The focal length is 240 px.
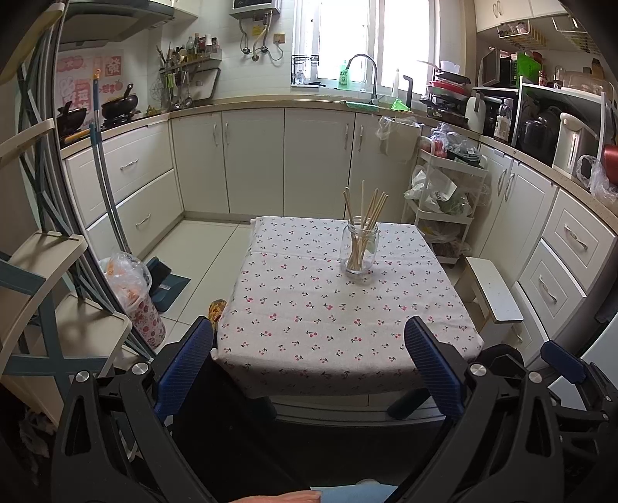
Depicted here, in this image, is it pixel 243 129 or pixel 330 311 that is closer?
pixel 330 311

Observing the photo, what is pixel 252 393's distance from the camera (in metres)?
0.377

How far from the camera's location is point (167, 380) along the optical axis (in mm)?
64

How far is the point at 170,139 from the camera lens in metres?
1.218

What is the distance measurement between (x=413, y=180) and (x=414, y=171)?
62 millimetres

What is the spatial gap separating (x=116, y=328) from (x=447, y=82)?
1829mm

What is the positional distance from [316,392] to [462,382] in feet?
1.229

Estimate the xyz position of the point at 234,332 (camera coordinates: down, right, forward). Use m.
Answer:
(0.143, -0.129, 0.392)

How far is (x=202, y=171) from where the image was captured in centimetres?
135.1

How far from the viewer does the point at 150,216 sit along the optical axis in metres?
1.180

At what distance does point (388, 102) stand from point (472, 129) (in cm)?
61.5

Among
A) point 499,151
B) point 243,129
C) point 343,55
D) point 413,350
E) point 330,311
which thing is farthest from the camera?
point 343,55

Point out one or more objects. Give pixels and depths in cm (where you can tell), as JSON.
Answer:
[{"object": "cherry-print cloth", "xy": [309, 310], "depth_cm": 45.4}, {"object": "bag", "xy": [135, 298], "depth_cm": 63.7}, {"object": "white stool", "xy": [491, 294], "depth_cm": 71.1}, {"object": "clear glass jar", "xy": [360, 250]}]

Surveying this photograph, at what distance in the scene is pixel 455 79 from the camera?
39.40 inches

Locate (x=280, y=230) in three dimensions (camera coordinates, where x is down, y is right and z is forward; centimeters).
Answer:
(-6.3, -7.8, 69.1)

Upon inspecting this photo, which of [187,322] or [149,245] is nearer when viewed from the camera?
[187,322]

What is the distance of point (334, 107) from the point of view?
1.058 m

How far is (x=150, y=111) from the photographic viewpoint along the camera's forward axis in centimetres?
138.0
